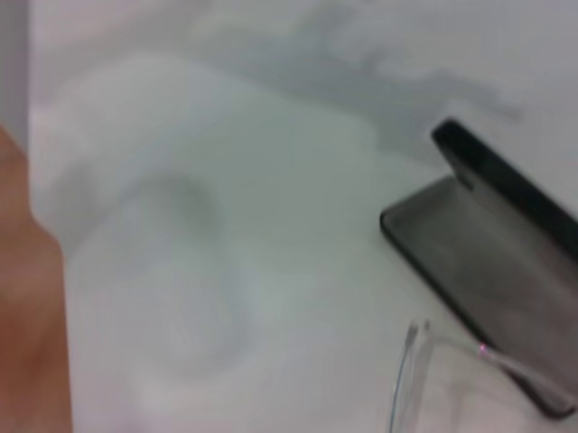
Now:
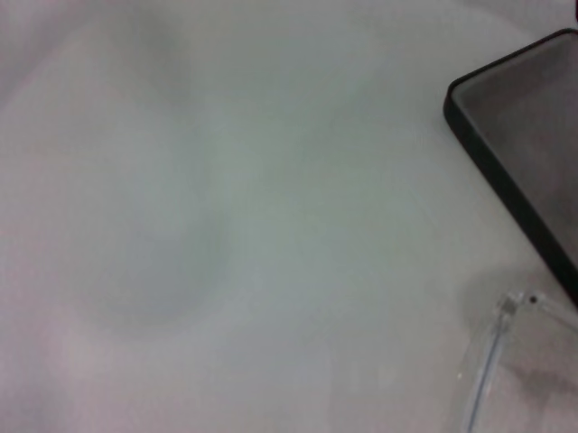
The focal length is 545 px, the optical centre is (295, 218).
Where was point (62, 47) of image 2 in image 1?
[139, 201]
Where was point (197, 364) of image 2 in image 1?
[235, 395]
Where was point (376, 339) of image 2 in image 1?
[352, 369]
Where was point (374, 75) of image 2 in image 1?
[340, 201]
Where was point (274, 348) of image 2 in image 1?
[285, 380]
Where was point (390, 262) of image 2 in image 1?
[359, 319]
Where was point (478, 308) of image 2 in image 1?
[418, 343]
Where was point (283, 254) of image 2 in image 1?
[288, 319]
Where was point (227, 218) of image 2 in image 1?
[250, 299]
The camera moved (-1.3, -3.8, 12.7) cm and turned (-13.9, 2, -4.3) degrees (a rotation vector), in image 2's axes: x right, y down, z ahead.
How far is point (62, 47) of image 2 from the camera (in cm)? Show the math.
Match in image 1: (139, 201)
Lens distortion: small
With the camera's turn undone = (139, 201) rotated by (13.9, -2, 4.3) degrees = (118, 51)
Disparity in x = 118 - 62 = 56 px
Pixels from centre = 118 - 295 = -177 px
Depth = (focal length * move right - pixels from centre * move ahead) / disparity = (545 * (-1.3) - (-177) * 12.7) / 56 = (-708.5 - (-2247.9)) / 56 = 1539.4 / 56 = 27.5 cm
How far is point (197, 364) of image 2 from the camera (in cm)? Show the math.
Match in image 1: (235, 395)
Lens distortion: small
With the camera's turn undone = (235, 395) rotated by (13.9, -2, 4.3) degrees = (211, 252)
Disparity in y = 252 - 364 = -112 px
Pixels from centre = 252 - 218 = 34 px
Depth = (focal length * move down - pixels from centre * move ahead) / disparity = (545 * (-3.8) - 34 * 12.7) / (-112) = (-2071 - 431.8) / (-112) = -2502.8 / (-112) = 22.3 cm
